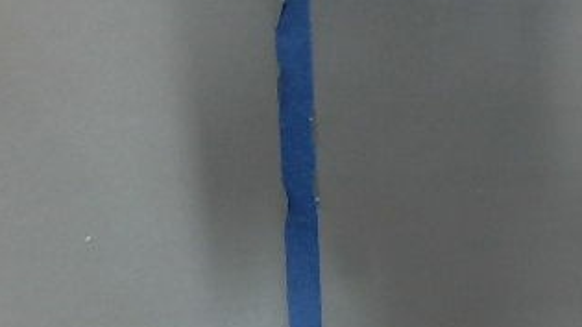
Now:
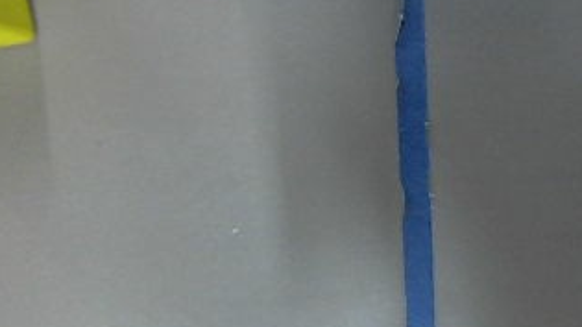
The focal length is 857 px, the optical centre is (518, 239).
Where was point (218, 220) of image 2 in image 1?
[68, 226]
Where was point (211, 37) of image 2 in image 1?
[59, 16]
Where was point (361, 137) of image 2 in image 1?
[236, 133]
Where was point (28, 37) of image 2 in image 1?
out of view
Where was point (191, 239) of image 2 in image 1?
[35, 247]
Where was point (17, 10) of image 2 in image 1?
out of view
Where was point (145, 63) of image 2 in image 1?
out of view
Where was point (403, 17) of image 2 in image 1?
out of view
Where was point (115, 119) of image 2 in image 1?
out of view
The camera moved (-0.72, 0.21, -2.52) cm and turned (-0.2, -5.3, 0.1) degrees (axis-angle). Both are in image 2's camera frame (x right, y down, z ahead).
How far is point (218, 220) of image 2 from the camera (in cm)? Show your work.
In image 1: (68, 226)
Lens distortion: small
With the camera's turn undone = (68, 226) rotated by (0.2, 5.3, -0.1) degrees = (165, 224)
Disparity in x = 165 − 218 = -53 px
Pixels from centre = 165 − 518 = -353 px
Depth = (focal length × move right − pixels from centre × move ahead) ÷ disparity = (857 × (-0.72) − (-353) × (-2.52)) ÷ (-53) = (-617.04 − 889.56) ÷ (-53) = -1506.6 ÷ (-53) = 28.4 cm
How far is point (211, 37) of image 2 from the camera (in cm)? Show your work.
In image 1: (59, 16)
Lens distortion: small
With the camera's turn undone = (59, 16) rotated by (0.2, 5.3, -0.1) degrees = (156, 23)
Disparity in x = 156 − 211 = -55 px
Pixels from centre = 156 − 518 = -362 px
Depth = (focal length × move right − pixels from centre × move ahead) ÷ disparity = (857 × (-0.72) − (-362) × (-2.52)) ÷ (-55) = (-617.04 − 912.24) ÷ (-55) = -1529.28 ÷ (-55) = 27.8 cm
